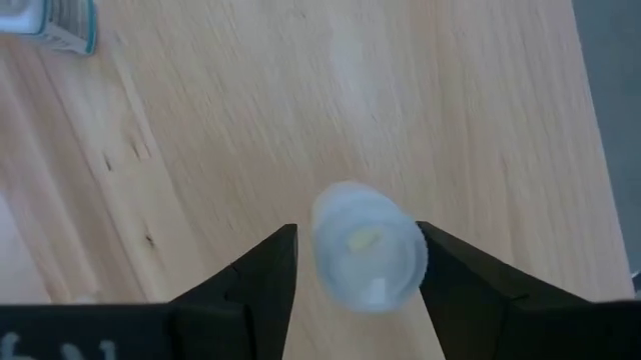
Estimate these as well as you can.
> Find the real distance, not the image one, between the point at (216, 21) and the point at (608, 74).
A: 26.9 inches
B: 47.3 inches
B
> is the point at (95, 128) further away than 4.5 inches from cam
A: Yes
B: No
A
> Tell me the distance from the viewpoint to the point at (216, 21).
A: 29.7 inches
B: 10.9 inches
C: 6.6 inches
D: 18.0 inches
B
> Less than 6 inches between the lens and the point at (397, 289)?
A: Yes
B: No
A
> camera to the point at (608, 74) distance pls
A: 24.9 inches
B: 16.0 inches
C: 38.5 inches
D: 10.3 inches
C
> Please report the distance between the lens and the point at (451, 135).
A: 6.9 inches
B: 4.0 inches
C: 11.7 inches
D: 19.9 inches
C
